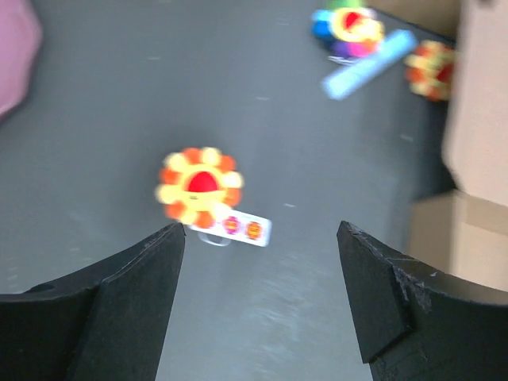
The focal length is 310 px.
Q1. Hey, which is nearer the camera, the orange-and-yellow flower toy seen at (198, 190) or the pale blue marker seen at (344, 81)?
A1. orange-and-yellow flower toy

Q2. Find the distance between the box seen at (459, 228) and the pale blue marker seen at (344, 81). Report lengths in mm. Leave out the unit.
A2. 175

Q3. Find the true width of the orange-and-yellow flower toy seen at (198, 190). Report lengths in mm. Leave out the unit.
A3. 70

